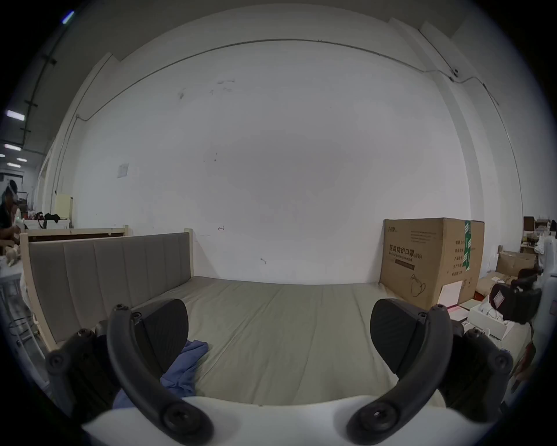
Operator: distance camera the spot at pixel 318,164
Answer in centimetres.
Robot: 115.7cm.
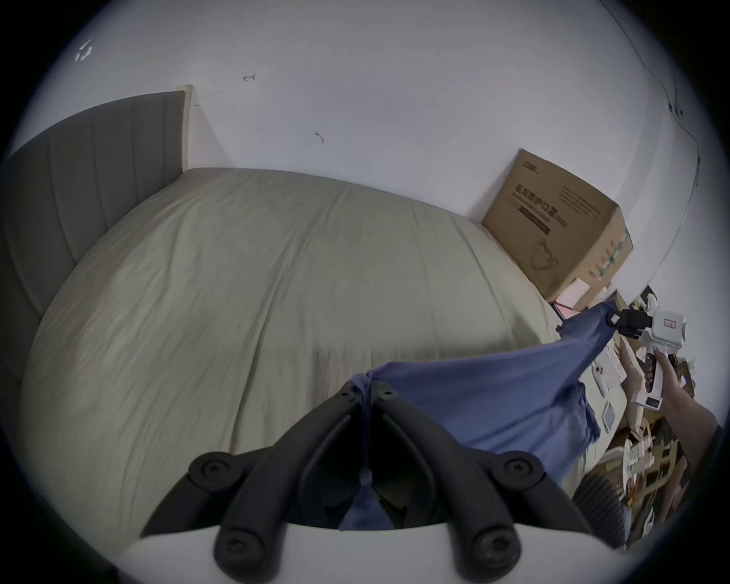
Operator: distance camera the spot at pixel 336,299
Answer in centimetres.
Robot: 34.9cm.
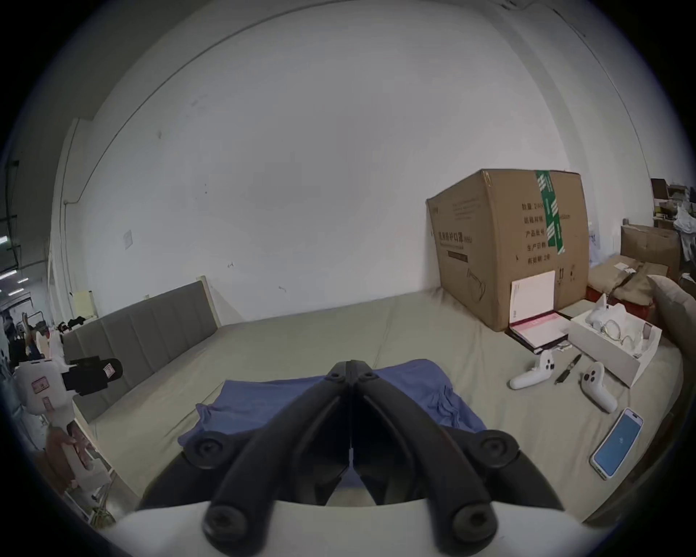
Operator: distance camera the spot at pixel 215,253
Answer in centimetres.
Robot: 120.3cm.
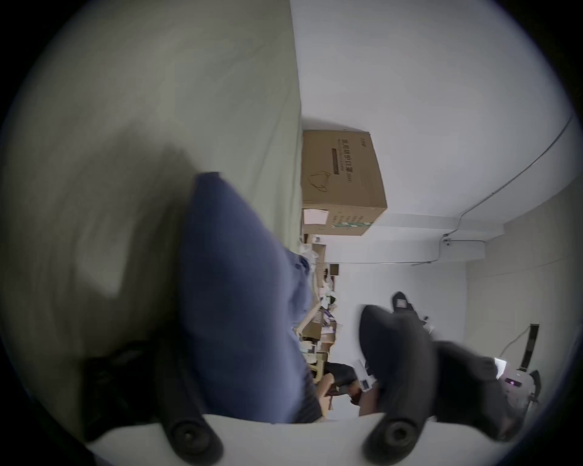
Operator: distance camera the spot at pixel 347,132
Answer in centimetres.
Robot: 105.0cm.
